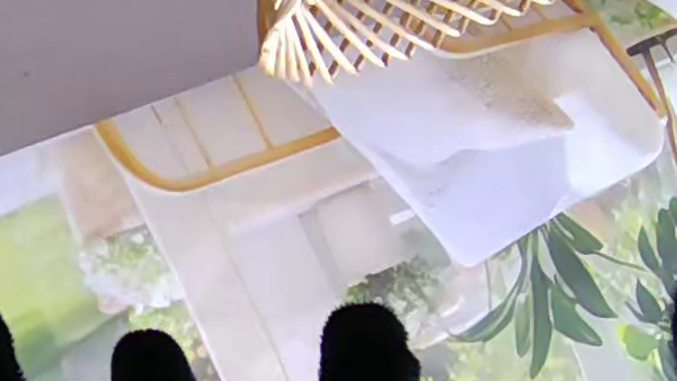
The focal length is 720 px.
Operator: Please compute the straight-line distance between the spot at (33, 179) and the spot at (410, 168). I need it in mm. Just the number.
Robot: 293
Operator: Work out whether the spot at (17, 4) or the spot at (33, 179) is the more distant one.
Robot: spot at (33, 179)
Operator: Give me the depth of the spot at (87, 313). I need it in mm. Just the number.
Robot: 461
Operator: How far off is the spot at (511, 336) from whoever took this picture, in mm? Just the number.
Robot: 643
Operator: At what distance from the camera does the spot at (410, 168) appear, in mm? Just the number.
Robot: 603
Operator: Between the spot at (328, 57) and the spot at (200, 145), which is nearer the lens?
Robot: spot at (328, 57)
Operator: From the spot at (17, 4), how far is the spot at (511, 336), in mm? Just the number.
Robot: 493
